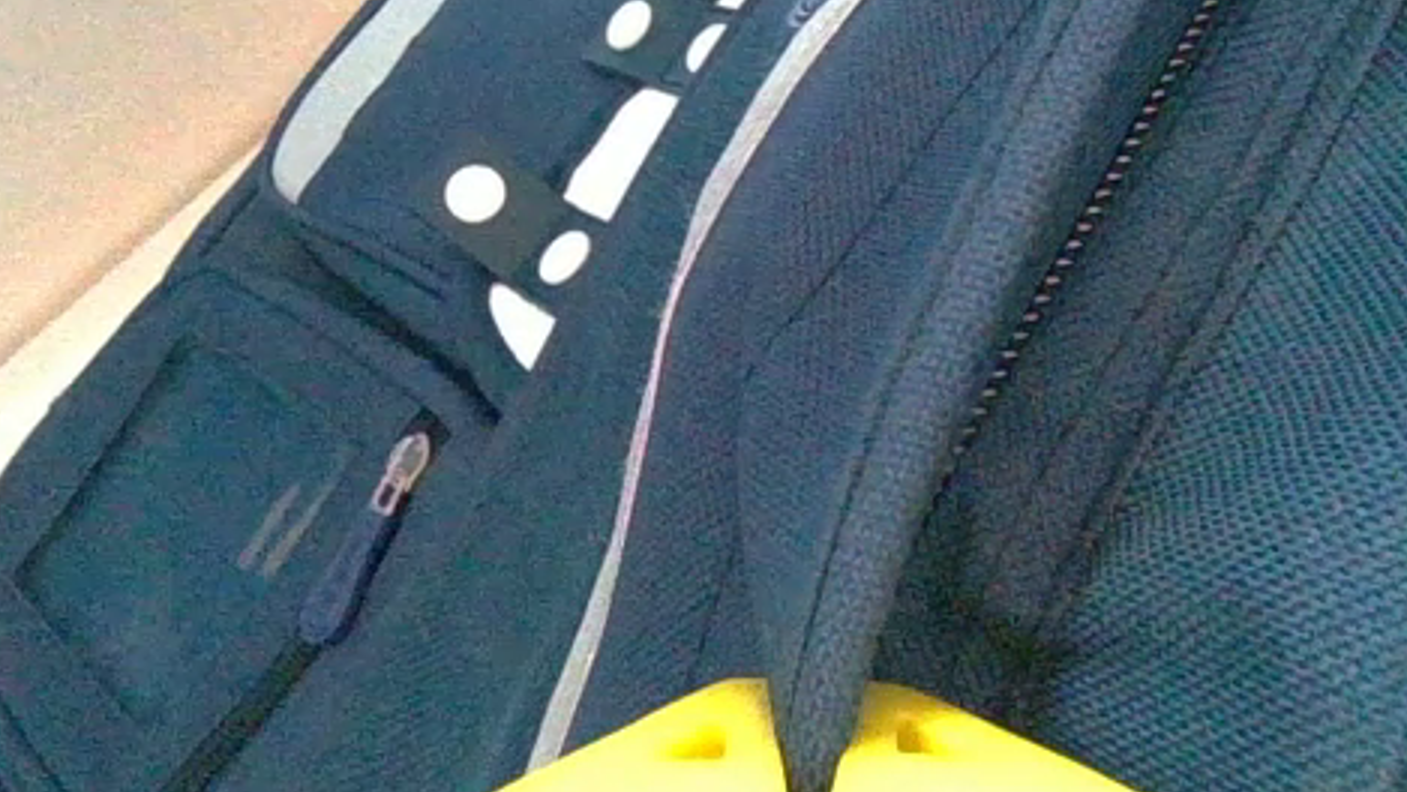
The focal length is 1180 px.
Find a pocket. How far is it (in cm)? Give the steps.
Pixel: (187, 535)
Opposite edges: (19, 763), (346, 326)
Apparent size = sqrt((346 - 19)^2 + (763 - 326)^2) = 546 px
Real size ≈ 11.7 cm
Depth = focal length * real size / apparent size = 1180 * 11.7 / 546 = 25.3 cm
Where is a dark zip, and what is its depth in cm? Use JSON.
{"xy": [1207, 10], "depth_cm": 10.2}
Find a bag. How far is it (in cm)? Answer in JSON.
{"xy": [1156, 319], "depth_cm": 9.8}
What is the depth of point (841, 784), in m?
0.074
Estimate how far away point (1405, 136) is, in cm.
9.7
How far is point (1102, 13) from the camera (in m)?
0.093
